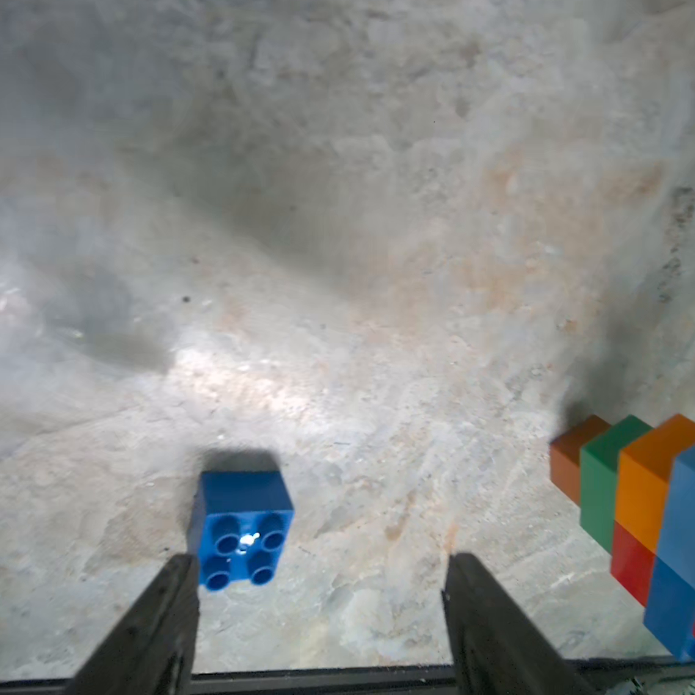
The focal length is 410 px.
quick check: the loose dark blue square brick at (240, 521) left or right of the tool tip left
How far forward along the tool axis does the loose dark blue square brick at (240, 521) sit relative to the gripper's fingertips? 3.5 cm
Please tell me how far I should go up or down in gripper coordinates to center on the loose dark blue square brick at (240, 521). 2.7 cm down
